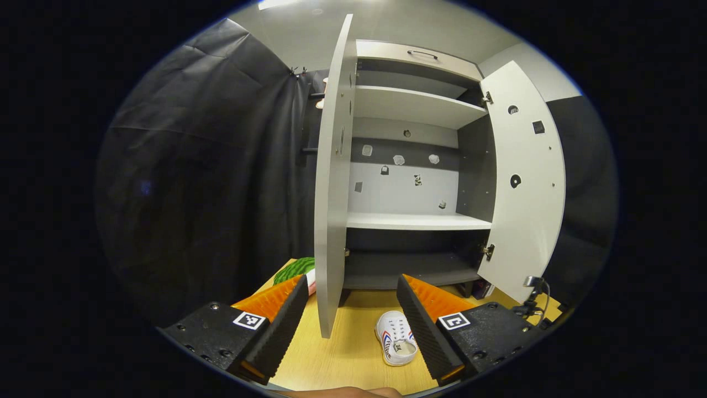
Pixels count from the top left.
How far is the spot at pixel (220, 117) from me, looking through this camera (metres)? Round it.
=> roughly 0.41 m
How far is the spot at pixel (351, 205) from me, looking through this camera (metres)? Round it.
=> roughly 0.69 m
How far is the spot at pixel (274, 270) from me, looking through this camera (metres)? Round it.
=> roughly 0.84 m
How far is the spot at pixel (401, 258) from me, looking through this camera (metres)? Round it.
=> roughly 0.60 m
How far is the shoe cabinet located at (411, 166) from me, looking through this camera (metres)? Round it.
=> roughly 0.67 m
